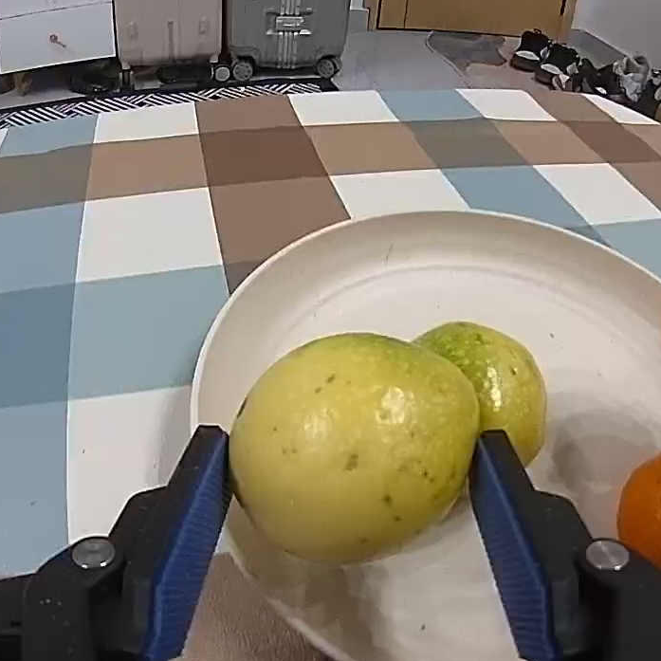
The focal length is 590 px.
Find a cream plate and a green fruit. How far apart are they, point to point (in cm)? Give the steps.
Cream plate: at (415, 621), depth ≈ 15.8 cm
Green fruit: at (353, 441), depth ≈ 10.5 cm
Gap across the image ≈ 7.7 cm
Depth gap = 15.8 - 10.5 = 5.3 cm
Total distance = √(gap across the image² + depth gap²) = √(7.7² + 5.3²) = 9.3 cm
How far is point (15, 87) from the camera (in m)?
1.66
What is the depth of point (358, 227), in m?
0.27
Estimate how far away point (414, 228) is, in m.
0.28
